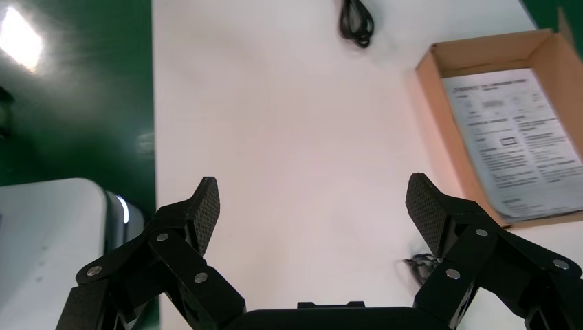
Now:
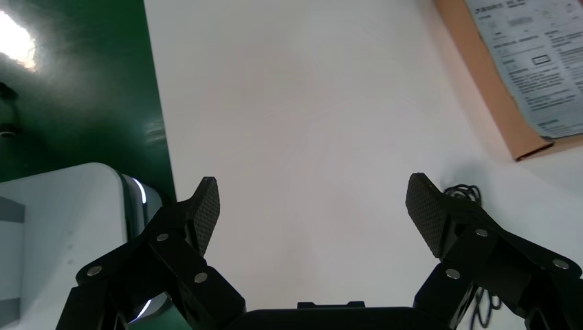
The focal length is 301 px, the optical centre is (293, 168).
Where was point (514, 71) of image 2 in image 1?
[484, 149]
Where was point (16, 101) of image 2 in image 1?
[11, 105]
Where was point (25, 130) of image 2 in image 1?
[16, 134]
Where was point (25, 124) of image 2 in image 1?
[16, 129]
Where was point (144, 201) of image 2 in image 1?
[126, 221]
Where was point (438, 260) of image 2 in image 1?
hidden
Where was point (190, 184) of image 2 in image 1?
hidden
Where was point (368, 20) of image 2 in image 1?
[358, 86]
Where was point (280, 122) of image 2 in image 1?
[266, 173]
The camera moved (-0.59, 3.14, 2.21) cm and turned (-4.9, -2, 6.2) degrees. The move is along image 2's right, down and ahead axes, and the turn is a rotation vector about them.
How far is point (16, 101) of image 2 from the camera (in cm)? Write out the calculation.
In image 1: (11, 105)
Lens distortion: small
With the camera's turn undone = (11, 105) rotated by (4.9, 2, -6.2) degrees = (19, 110)
Parallax in y = 110 − 101 = 9 px, too small to triangulate
Depth ≈ 112.5 cm
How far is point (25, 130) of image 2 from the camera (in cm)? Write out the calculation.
In image 1: (16, 134)
Lens distortion: small
With the camera's turn undone = (16, 134) rotated by (4.9, 2, -6.2) degrees = (29, 138)
Parallax in y = 138 − 130 = 8 px, too small to triangulate
Depth ≈ 109.1 cm
